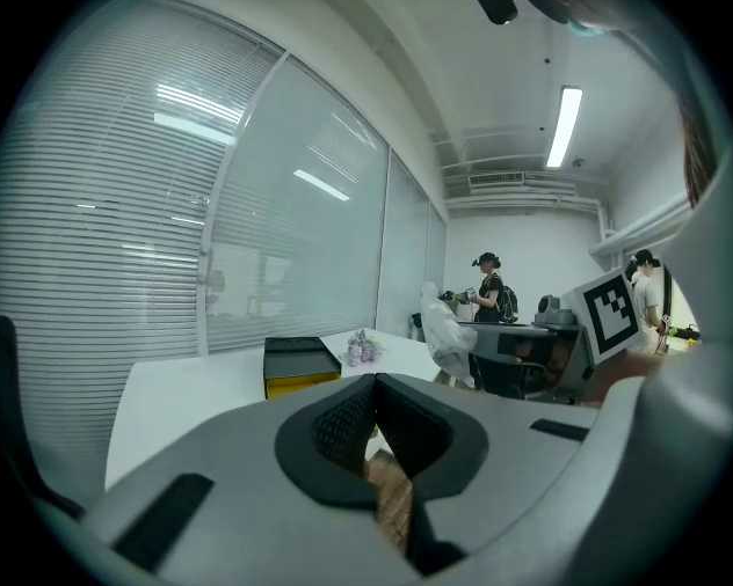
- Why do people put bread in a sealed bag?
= A sealed bag keeps the bread from drying out.
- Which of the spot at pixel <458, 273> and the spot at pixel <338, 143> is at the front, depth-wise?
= spot at pixel <338, 143>
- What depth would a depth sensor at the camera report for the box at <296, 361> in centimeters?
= 46.6
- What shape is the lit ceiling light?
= Rectangular
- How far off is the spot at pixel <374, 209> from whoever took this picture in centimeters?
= 119.2
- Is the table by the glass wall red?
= No, it's white.
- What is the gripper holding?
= The gripper doesn't appear to be holding anything.
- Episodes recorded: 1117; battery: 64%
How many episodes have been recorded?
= 1117 episodes have been recorded.
